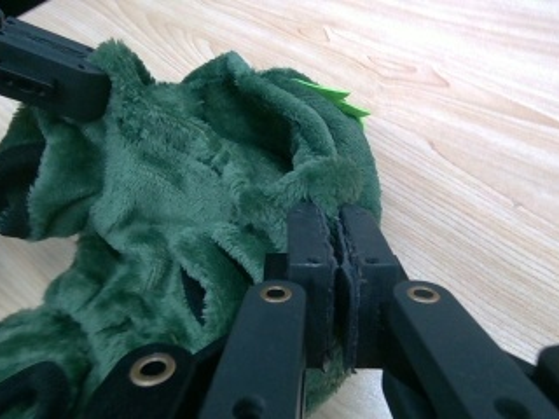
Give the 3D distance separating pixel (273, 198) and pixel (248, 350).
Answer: approximately 53mm
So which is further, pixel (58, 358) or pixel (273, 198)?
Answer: pixel (58, 358)
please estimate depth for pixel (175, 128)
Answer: approximately 142mm
